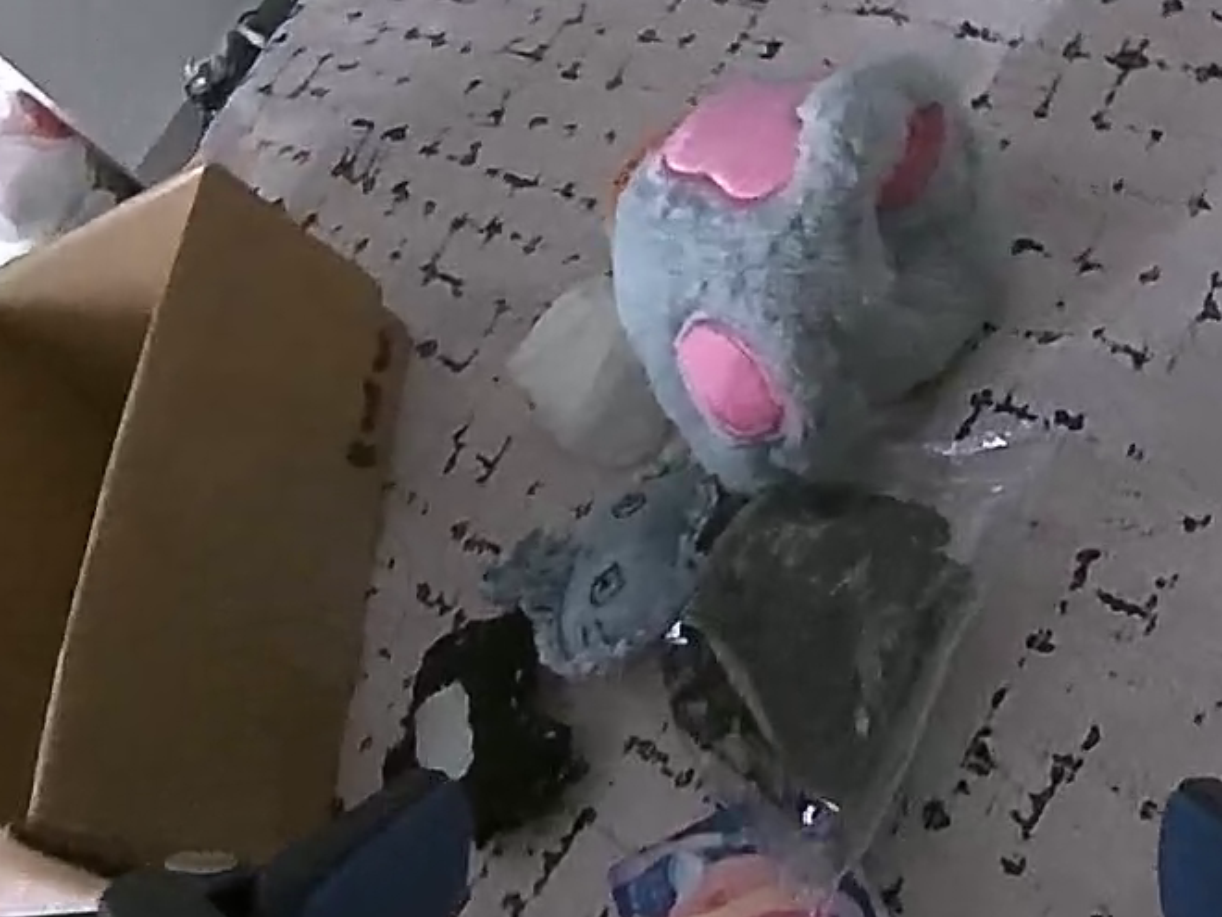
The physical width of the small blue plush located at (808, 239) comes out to 8.8 cm.
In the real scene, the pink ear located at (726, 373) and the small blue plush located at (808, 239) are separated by 3.2 cm, point to point.
